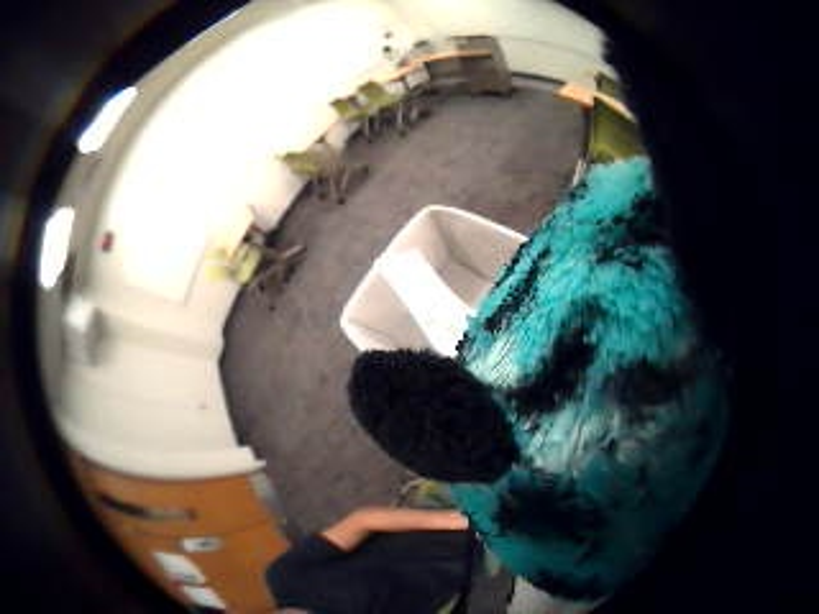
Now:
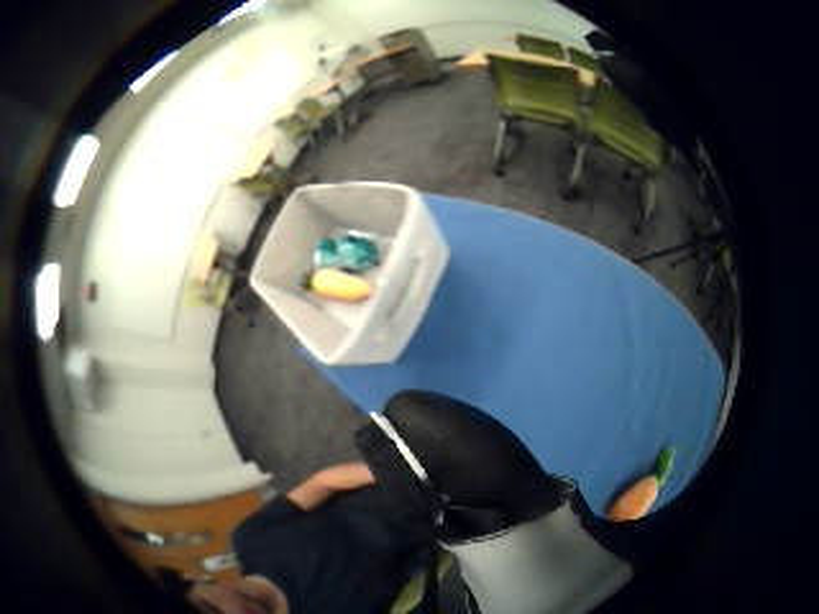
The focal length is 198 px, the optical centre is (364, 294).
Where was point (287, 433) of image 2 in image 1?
[292, 429]
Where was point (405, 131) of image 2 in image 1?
[472, 140]
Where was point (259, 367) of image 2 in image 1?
[274, 355]
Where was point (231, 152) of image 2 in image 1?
[279, 122]
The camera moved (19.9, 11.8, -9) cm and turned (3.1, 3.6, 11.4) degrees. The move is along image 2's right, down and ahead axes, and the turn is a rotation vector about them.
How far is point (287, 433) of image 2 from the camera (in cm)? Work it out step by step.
Match in image 1: (292, 429)
Lens distortion: too large to triangulate
Depth ≈ 132.0 cm
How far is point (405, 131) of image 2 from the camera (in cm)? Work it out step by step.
Match in image 1: (472, 140)
Lens distortion: too large to triangulate
Depth ≈ 160.6 cm
